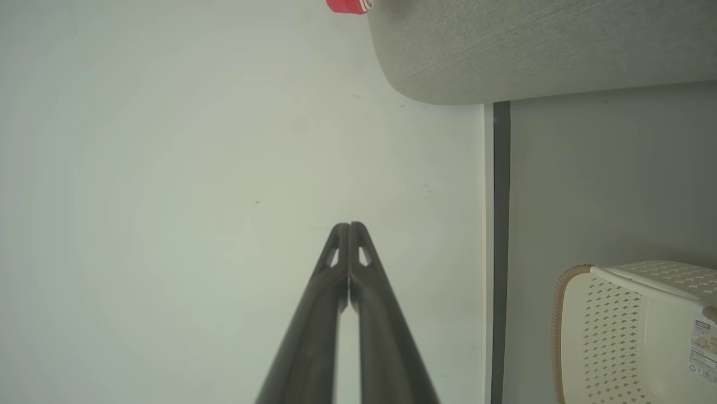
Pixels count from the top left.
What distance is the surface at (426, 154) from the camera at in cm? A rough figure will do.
It's about 63 cm away.

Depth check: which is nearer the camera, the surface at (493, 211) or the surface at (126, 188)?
The surface at (126, 188).

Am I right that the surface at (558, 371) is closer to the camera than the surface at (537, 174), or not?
Yes.

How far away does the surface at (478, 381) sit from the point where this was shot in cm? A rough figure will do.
Its depth is about 80 cm.

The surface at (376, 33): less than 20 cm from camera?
No.

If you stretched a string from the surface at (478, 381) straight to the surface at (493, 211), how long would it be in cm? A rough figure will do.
54 cm or so.

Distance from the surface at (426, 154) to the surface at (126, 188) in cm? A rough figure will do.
Somewhere around 63 cm.

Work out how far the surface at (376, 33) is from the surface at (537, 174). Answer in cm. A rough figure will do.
Close to 41 cm.

